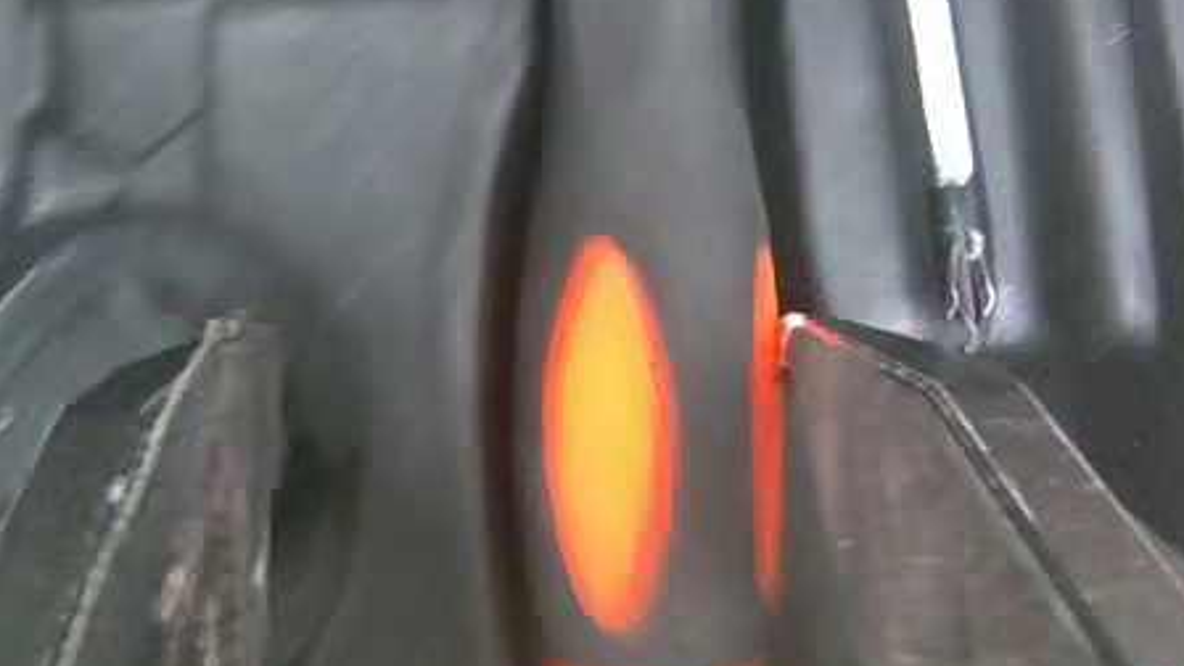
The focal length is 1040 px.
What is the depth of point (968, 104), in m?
0.099
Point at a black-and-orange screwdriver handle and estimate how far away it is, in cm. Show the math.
Location: (630, 397)
Edges: (528, 272), (768, 262)
Size in the image = √((768 − 528)² + (272 − 262)²) = 240 px
Physical size ≈ 2.1 cm
Depth = focal length × physical size ÷ size in the image = 1040 × 2.1 ÷ 240 = 9.1 cm
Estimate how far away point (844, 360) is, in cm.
8.5
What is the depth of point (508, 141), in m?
0.104
